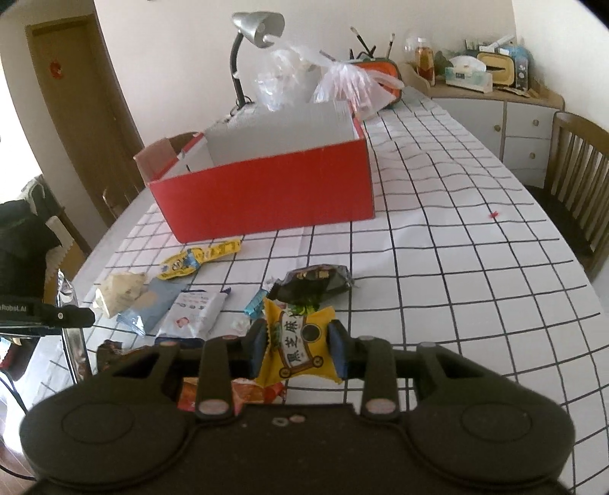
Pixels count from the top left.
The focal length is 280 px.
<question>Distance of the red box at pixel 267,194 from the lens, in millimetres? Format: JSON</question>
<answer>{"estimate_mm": 319}</answer>
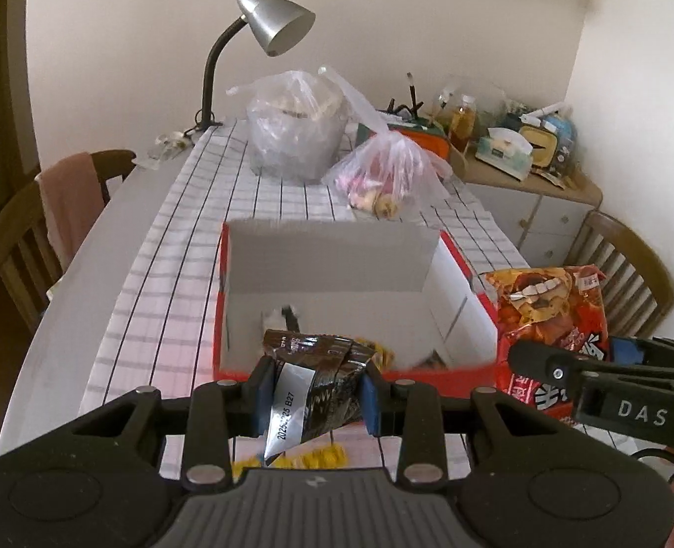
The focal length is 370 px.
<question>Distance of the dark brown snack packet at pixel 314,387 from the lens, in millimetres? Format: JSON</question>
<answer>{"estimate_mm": 119}</answer>
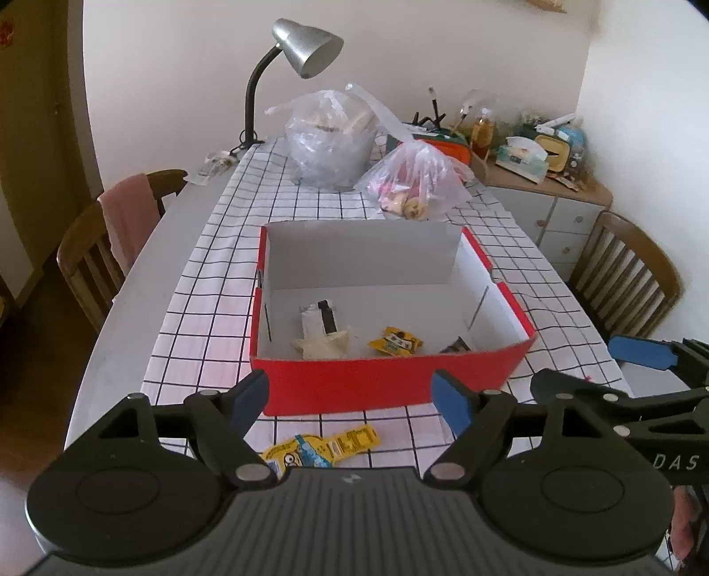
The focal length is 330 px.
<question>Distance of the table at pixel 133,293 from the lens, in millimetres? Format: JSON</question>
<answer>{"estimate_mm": 434}</answer>
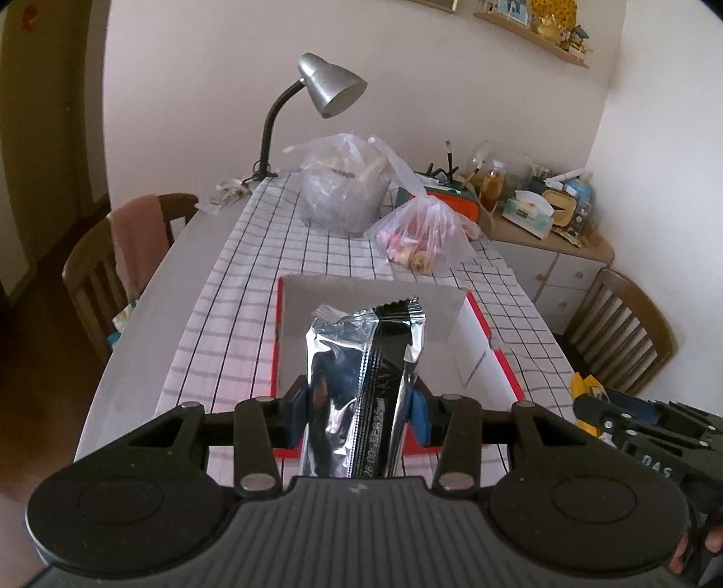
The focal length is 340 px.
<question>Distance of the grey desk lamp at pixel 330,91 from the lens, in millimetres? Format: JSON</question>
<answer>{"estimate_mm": 641}</answer>
